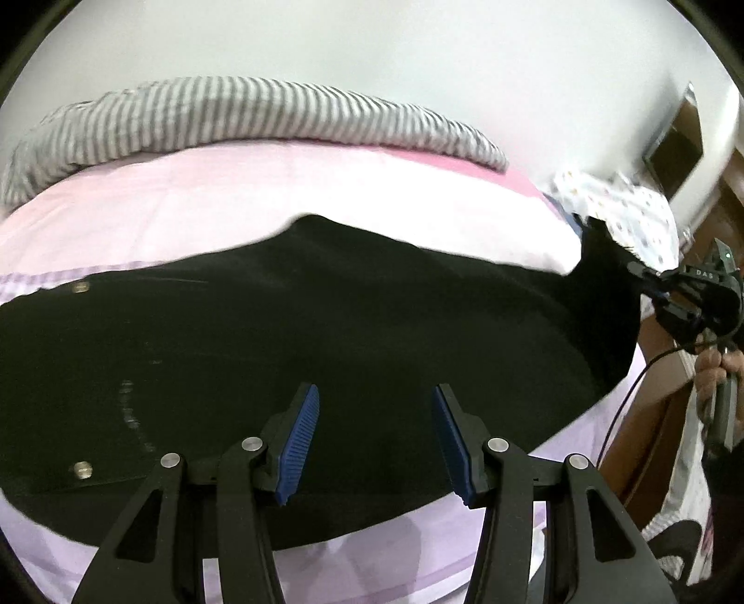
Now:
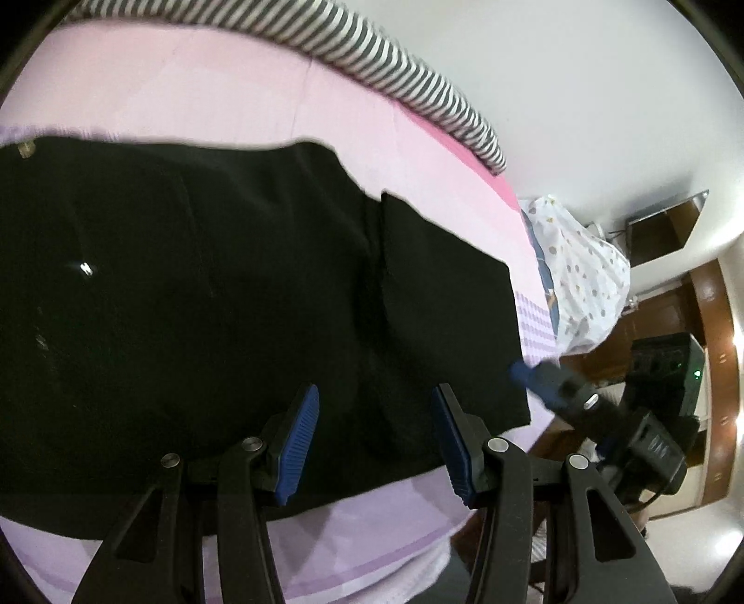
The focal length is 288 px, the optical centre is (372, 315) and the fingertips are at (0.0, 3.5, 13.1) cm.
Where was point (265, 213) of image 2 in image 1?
[279, 288]
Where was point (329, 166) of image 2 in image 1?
[326, 230]
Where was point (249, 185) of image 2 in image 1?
[260, 271]
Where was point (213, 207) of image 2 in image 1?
[236, 295]
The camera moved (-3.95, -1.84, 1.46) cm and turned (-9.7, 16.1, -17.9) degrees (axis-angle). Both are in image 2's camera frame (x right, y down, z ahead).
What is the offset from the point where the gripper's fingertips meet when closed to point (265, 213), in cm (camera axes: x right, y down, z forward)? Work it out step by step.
In image 1: (279, 288)
Lens distortion: too large to triangulate
Depth ≈ 14.8 cm
Right of the camera ≈ -6.1 cm
Down from the camera ≈ -5.8 cm
Offset = (right, down, depth) - fingertips = (-6.1, -5.8, 14.8) - (0.0, 3.5, 13.1) = (-6.1, -9.3, 1.7) cm
Between the fingers? no
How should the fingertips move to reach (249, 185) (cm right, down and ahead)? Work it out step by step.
In image 1: (260, 271)
Lens distortion: too large to triangulate
Depth ≈ 14.1 cm
Right of the camera ≈ -7.0 cm
Down from the camera ≈ -7.4 cm
Offset = (right, down, depth) - fingertips = (-7.0, -7.4, 14.1) - (0.0, 3.5, 13.1) = (-7.0, -10.9, 1.0) cm
Between the fingers? no
